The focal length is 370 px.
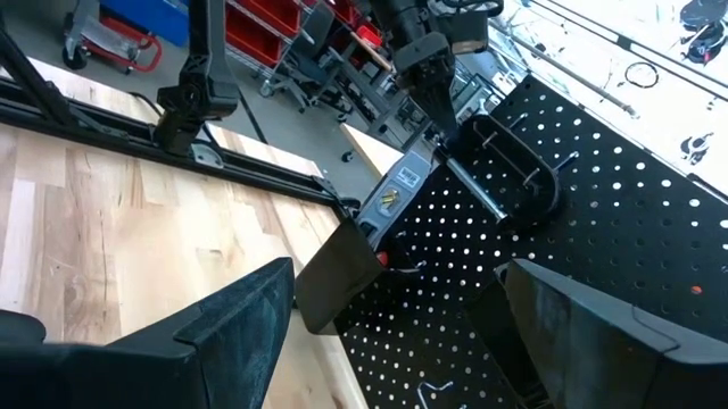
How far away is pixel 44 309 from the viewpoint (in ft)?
1.055

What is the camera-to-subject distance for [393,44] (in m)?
0.432

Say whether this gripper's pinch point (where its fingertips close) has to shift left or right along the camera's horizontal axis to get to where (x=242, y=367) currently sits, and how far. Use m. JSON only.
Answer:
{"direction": "left", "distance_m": 0.035}

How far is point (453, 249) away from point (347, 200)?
451mm

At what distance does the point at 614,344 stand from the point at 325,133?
3816 mm

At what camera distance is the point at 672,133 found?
110.65 inches

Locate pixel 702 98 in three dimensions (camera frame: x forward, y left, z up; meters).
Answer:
(2.722, -2.498, 0.810)

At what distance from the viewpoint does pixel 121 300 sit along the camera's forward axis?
37.2 centimetres

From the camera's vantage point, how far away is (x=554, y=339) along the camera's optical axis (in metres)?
0.082

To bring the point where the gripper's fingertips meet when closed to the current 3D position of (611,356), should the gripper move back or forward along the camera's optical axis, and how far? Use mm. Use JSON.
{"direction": "back", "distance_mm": 43}

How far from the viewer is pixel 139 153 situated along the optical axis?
1.772ft

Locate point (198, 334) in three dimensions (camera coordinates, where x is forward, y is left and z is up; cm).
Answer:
(6.1, 2.8, -2.1)

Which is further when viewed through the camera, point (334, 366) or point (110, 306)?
point (334, 366)

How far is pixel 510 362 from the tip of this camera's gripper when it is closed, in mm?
306

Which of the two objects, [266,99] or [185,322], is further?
[266,99]

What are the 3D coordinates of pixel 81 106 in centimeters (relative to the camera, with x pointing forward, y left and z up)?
(51.6, 40.3, 14.3)

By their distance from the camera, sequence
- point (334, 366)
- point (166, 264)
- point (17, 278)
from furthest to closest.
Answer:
point (334, 366) → point (166, 264) → point (17, 278)

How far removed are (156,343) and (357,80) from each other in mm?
4017

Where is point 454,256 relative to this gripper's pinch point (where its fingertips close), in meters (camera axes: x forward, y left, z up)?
(0.321, -0.092, -0.039)

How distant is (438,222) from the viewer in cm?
45.2

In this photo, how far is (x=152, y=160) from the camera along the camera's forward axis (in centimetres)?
55.9

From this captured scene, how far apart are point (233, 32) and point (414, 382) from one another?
3.416 meters

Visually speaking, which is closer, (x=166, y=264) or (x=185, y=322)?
(x=185, y=322)

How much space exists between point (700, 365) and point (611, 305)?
0.024 m

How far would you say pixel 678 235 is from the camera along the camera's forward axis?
0.302 meters

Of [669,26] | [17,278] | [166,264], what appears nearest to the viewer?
[17,278]

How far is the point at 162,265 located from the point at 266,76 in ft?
10.932
